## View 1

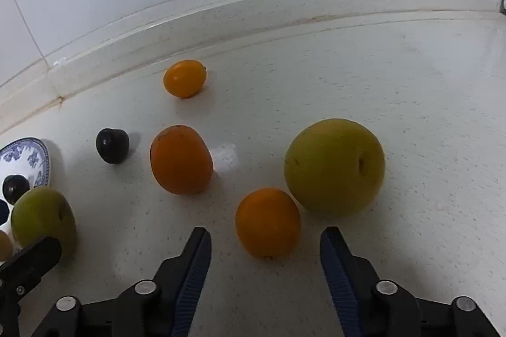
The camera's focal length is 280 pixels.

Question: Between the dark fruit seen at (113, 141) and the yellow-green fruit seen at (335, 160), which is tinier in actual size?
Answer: the dark fruit

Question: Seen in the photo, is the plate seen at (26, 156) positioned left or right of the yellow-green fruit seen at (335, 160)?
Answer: left

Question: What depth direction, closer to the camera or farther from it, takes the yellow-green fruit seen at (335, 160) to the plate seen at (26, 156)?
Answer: farther

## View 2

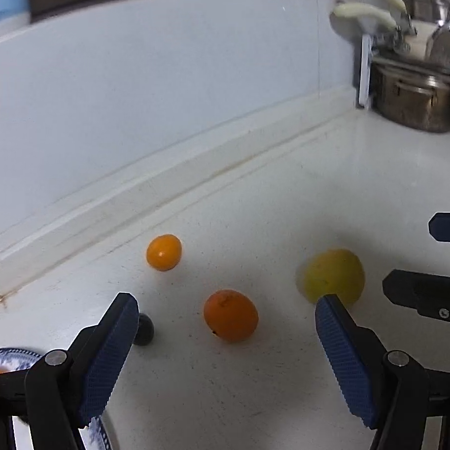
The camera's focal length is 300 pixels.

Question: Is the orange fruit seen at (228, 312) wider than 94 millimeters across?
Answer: no

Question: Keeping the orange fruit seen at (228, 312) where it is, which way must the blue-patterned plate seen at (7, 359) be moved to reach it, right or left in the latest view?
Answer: right

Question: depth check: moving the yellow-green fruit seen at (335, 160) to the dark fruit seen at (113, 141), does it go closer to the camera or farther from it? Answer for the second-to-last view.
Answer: farther

